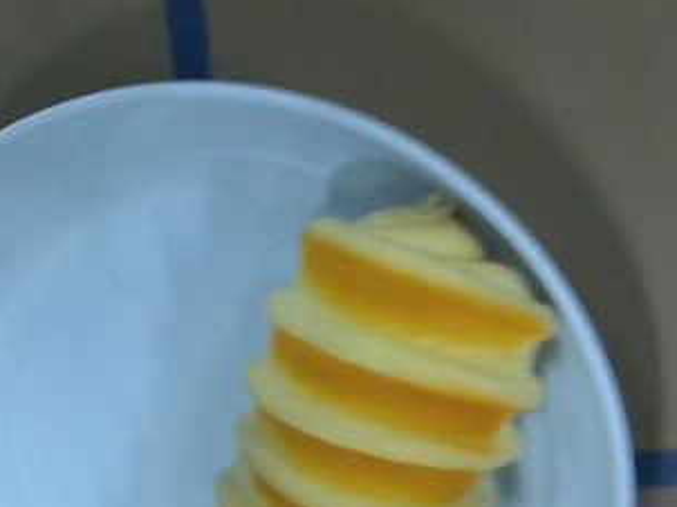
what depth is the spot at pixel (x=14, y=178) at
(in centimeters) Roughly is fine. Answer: Approximately 24 cm.
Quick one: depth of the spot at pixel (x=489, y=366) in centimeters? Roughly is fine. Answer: Its depth is about 22 cm.
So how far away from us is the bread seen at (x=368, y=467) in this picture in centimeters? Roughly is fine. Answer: Somewhere near 23 cm.
